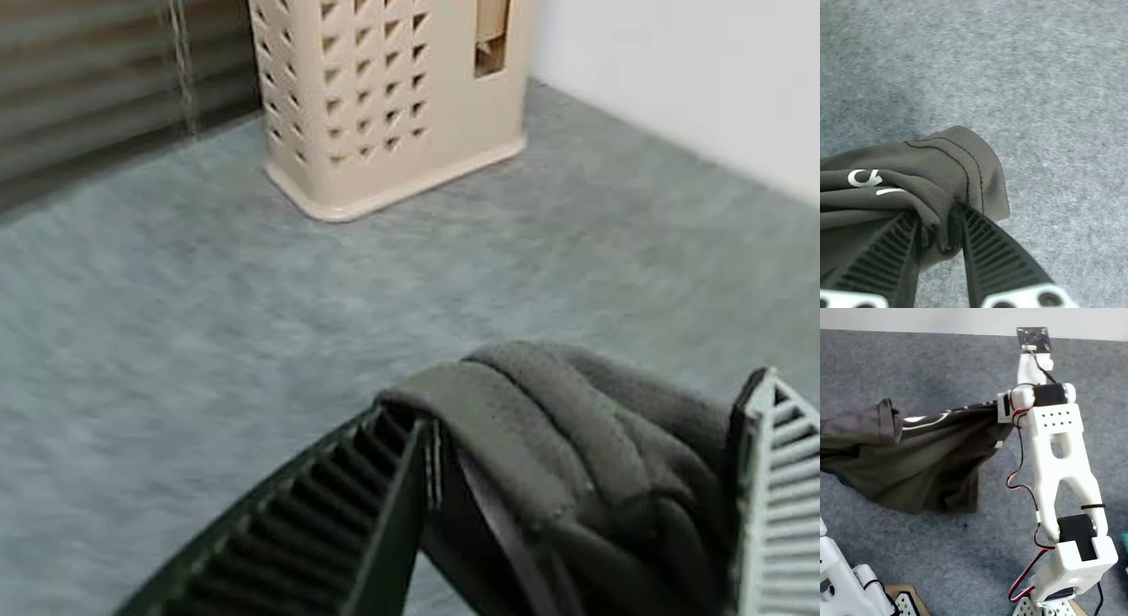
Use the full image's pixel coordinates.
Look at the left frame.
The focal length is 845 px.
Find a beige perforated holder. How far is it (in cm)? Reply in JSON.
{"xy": [390, 45], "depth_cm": 39.5}
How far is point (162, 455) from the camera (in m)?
0.313
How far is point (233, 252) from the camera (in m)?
0.407
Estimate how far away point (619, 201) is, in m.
0.472
